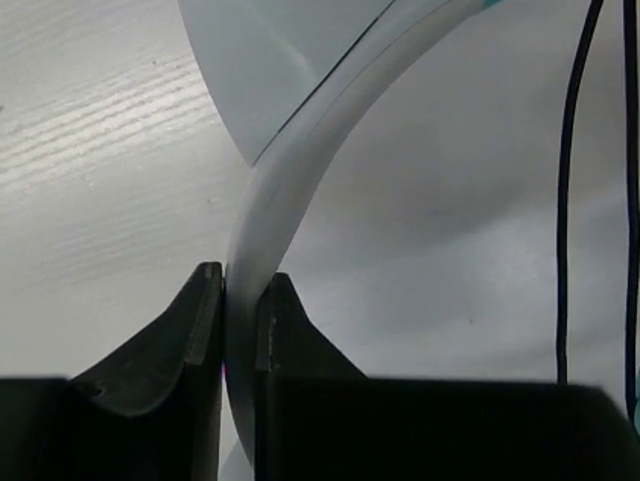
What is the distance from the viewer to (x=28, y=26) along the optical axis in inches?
10.36

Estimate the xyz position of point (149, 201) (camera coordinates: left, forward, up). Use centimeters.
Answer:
(8.4, 29.0, 1.9)

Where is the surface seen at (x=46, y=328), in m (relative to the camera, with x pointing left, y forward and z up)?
(0.143, 0.303, -0.046)

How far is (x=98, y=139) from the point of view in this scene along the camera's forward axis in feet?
0.92

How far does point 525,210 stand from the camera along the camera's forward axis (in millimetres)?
306

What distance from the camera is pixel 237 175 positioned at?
0.951ft

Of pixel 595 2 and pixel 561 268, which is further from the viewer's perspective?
pixel 561 268

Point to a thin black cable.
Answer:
[633, 148]

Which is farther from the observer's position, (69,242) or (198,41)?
(69,242)

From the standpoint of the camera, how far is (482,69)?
286 mm

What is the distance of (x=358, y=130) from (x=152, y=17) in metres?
0.11

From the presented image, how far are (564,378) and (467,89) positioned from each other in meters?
0.16

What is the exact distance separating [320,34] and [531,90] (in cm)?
20.6

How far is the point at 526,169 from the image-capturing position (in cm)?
30.0

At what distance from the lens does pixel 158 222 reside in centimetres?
29.3

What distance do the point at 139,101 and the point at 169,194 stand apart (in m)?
0.05

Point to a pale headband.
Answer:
(307,169)

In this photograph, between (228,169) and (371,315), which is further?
(371,315)

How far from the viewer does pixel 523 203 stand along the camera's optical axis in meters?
0.30

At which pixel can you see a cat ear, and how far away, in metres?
(262, 17), 0.115 metres
